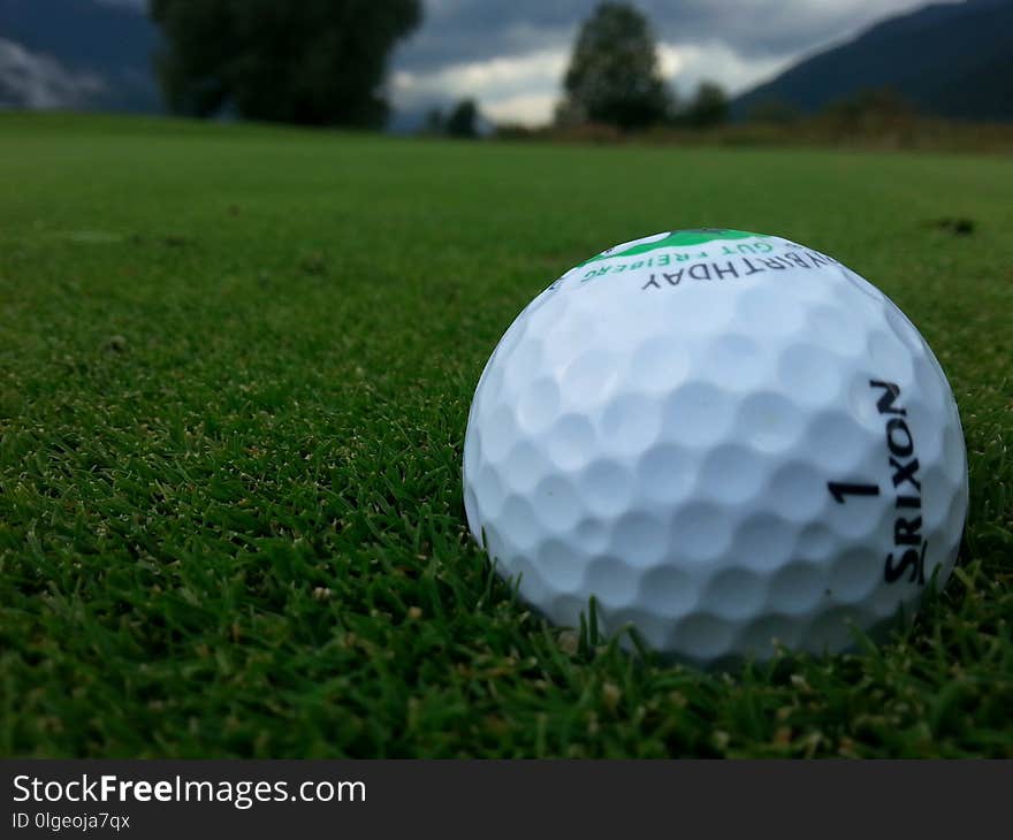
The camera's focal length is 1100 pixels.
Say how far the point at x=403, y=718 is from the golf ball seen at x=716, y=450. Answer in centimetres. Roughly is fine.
about 3 centimetres

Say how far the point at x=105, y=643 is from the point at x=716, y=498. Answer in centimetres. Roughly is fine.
about 5 centimetres

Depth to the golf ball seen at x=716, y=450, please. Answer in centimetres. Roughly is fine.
about 9 centimetres

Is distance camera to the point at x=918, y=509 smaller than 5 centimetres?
no

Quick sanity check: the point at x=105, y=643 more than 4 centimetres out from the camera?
yes

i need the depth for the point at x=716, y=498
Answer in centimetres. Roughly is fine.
about 9 centimetres

